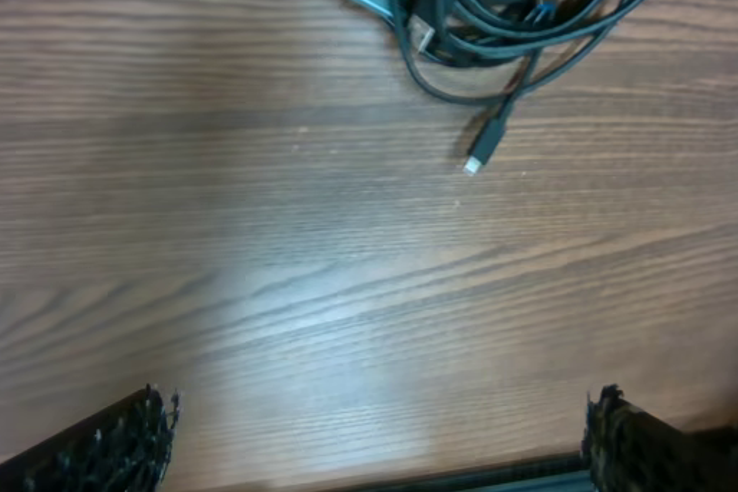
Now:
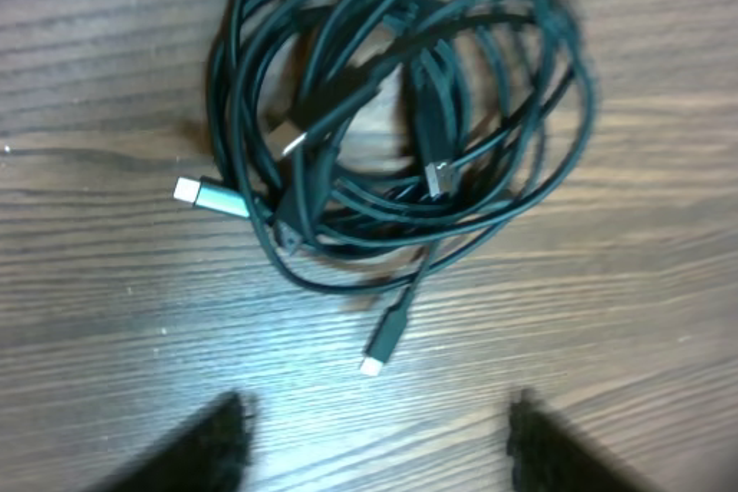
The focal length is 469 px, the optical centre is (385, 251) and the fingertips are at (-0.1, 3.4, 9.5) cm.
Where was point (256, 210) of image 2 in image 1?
[398, 9]
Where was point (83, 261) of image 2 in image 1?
[248, 59]
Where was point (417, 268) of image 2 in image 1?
[513, 89]
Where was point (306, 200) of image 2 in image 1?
out of view
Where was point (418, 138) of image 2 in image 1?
out of view
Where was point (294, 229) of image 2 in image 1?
[428, 24]
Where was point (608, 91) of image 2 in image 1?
out of view
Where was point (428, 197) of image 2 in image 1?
[532, 14]
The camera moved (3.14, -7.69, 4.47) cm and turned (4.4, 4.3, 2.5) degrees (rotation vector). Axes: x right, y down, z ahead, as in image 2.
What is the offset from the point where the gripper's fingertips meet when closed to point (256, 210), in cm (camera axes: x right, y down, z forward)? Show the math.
Same point in image 1: (398, 9)
Lens distortion: small
Corrected for the turn = (398, 9) rotated by (-4.4, -4.3, -2.5) degrees = (353, 53)
Parallax in y = 53 - 210 = -157 px
Pixels from centre = 53 - 251 = -198 px
Depth = (focal length * move down - pixels from centre * move ahead) / parallax = (469 * (-7.69) - (-198) * 4.47) / (-157) = (-3606.61 - (-885.06)) / (-157) = -2721.55 / (-157) = 17.3 cm
Right of the camera = (x - centre x) * depth / focal length = (256 - 385) * 17.3 / 469 = -4.8 cm
Down from the camera = (y - centre y) * depth / focal length = (210 - 251) * 17.3 / 469 = -1.5 cm
From the fingertips = (right, down, depth) - fingertips = (-4.8, -1.5, 17.3) - (-0.1, 3.4, 9.5) = (-4.7, -4.9, 7.8) cm
Is that point where the fingertips would close? no
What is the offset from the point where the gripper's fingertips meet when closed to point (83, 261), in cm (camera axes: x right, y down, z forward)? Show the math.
Same point in image 1: (248, 59)
Lens distortion: small
Corrected for the turn = (248, 59) rotated by (-4.4, -4.3, -2.5) degrees = (206, 102)
Parallax in y = 102 - 261 = -159 px
Pixels from centre = 102 - 251 = -149 px
Depth = (focal length * move down - pixels from centre * move ahead) / parallax = (469 * (-7.69) - (-149) * 4.47) / (-159) = (-3606.61 - (-666.03)) / (-159) = -2940.58 / (-159) = 18.5 cm
Right of the camera ≈ -12.1 cm
Down from the camera ≈ 0.4 cm
From the fingertips = (right, down, depth) - fingertips = (-12.1, 0.4, 18.5) - (-0.1, 3.4, 9.5) = (-12.0, -3.0, 9.0) cm
Is that point where the fingertips would close? no
